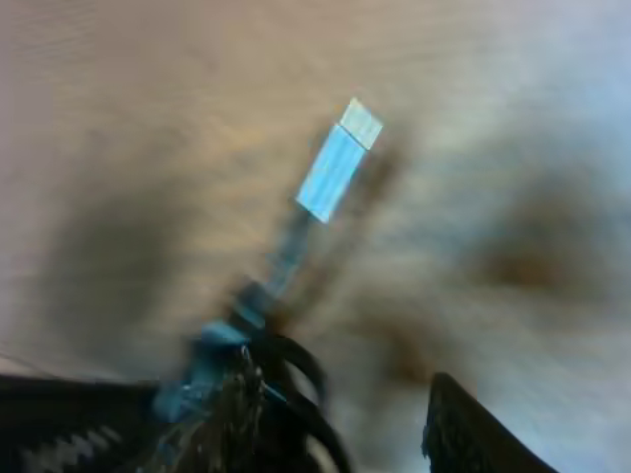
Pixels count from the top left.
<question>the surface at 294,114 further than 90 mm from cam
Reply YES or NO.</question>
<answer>YES</answer>
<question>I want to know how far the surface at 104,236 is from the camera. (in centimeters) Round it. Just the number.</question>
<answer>22</answer>
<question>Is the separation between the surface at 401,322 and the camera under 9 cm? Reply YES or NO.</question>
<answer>NO</answer>
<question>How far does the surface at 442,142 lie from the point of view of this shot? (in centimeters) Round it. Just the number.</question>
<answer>13</answer>
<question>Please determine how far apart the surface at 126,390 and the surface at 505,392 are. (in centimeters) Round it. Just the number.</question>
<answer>14</answer>
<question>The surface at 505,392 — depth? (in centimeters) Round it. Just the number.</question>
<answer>13</answer>
